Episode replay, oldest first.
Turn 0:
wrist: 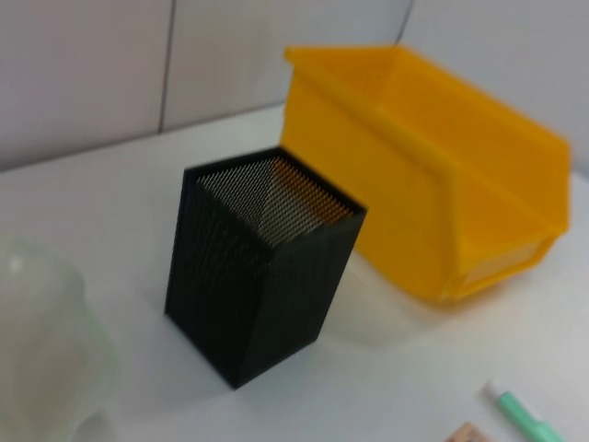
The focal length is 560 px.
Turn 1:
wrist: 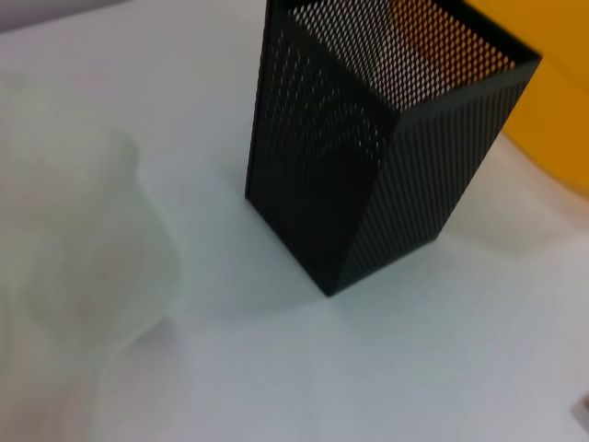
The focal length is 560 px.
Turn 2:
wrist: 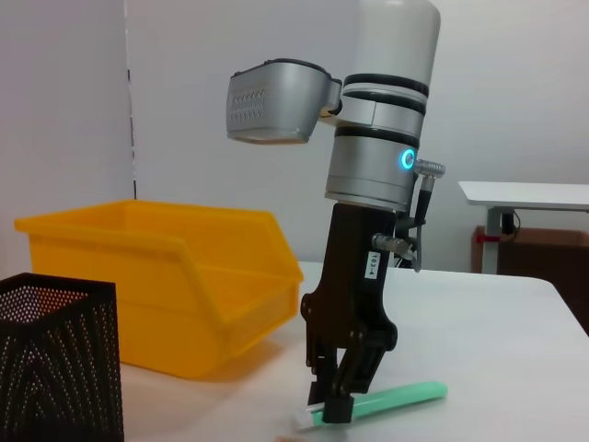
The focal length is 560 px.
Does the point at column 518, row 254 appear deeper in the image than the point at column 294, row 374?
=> yes
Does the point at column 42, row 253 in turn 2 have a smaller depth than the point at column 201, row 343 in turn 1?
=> no
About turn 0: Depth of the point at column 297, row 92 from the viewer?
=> approximately 46.0 cm
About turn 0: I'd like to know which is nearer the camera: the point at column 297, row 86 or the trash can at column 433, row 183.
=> the trash can at column 433, row 183
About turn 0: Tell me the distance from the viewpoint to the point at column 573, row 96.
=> approximately 69.2 cm
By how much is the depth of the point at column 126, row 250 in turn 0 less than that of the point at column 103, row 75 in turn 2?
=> 40.0 cm
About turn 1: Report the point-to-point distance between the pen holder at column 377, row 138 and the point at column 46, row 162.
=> approximately 13.8 cm
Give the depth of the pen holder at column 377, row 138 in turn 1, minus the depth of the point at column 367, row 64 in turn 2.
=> -14.8 cm
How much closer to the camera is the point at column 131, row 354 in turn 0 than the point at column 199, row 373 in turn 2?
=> 12.3 cm
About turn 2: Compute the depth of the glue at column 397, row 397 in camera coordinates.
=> approximately 40.6 cm
